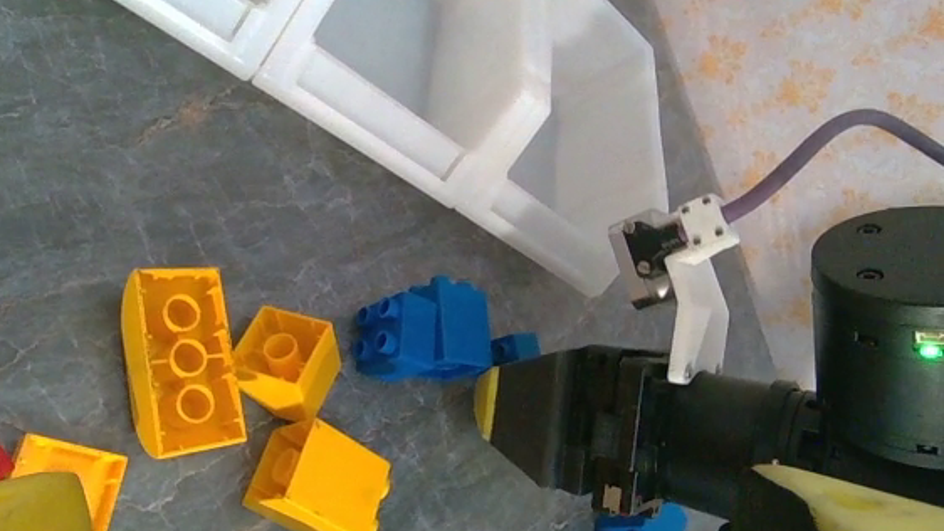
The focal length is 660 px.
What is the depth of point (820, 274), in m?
0.198
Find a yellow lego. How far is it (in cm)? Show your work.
Location: (177, 341)
Endpoints: (164, 268), (193, 451)
Apparent span = √((193 − 164)² + (451 − 268)²) = 185 px
Actual span ≈ 6.4 cm
Distance from the camera = focal length × actual span / apparent span = 660 × 6.4 / 185 = 22.8 cm
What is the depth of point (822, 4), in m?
0.648
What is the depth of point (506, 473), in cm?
34.1
